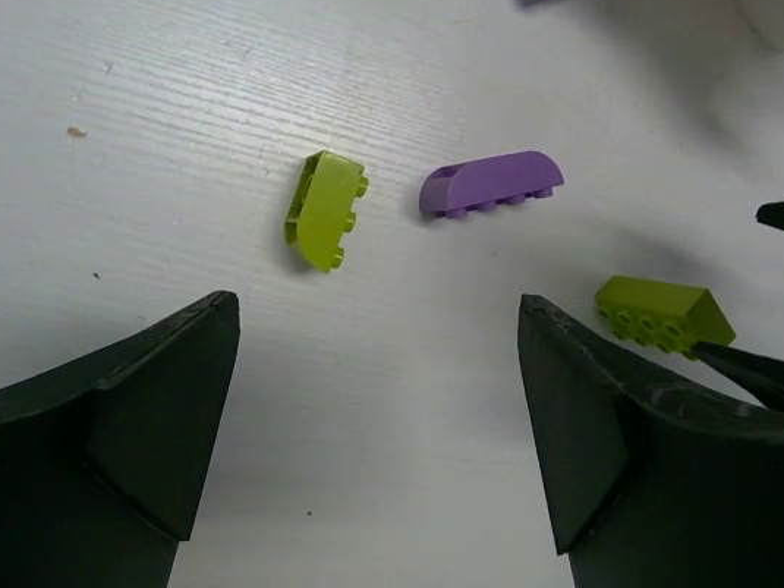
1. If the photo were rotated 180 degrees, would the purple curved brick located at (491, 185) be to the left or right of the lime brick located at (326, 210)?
left
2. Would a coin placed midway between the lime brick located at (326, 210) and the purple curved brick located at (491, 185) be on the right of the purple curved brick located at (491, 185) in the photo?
no
